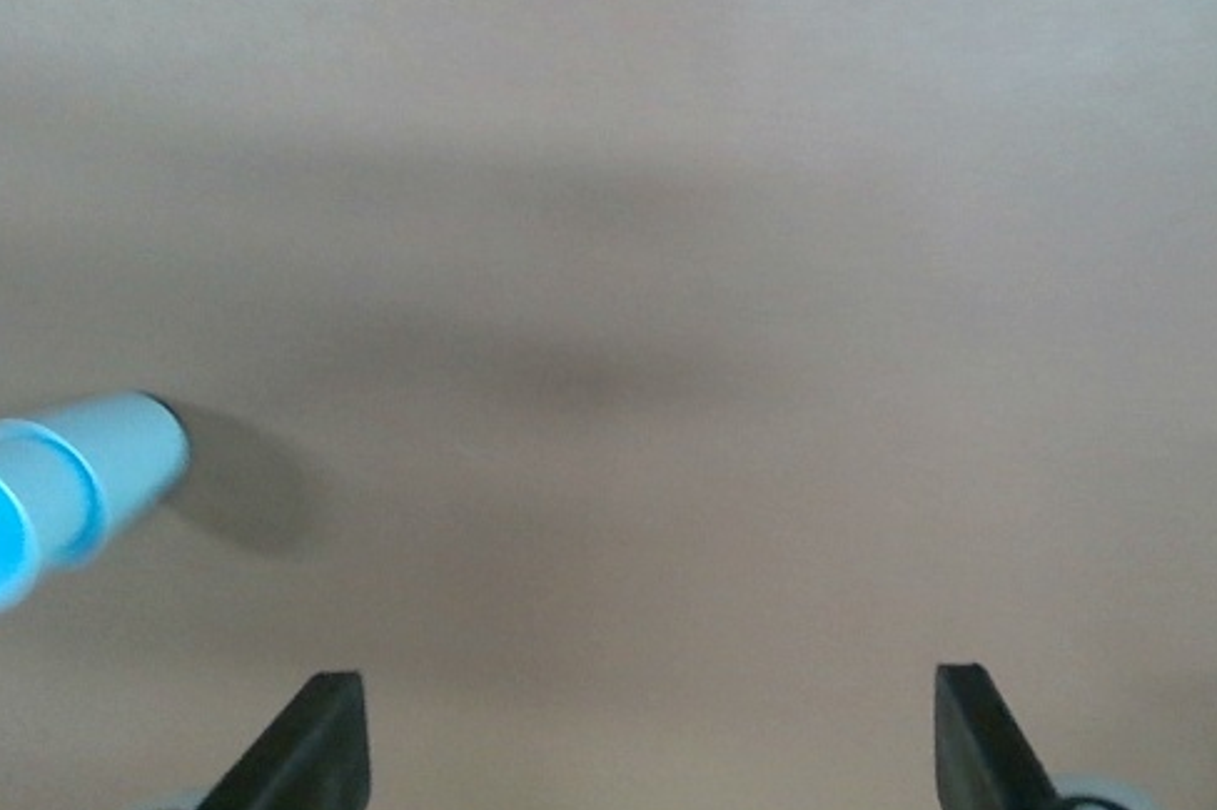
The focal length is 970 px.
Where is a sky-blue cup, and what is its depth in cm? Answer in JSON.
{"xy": [23, 499], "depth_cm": 43.7}
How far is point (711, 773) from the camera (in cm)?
57.5
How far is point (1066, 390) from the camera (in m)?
0.50
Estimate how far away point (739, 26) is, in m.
0.47
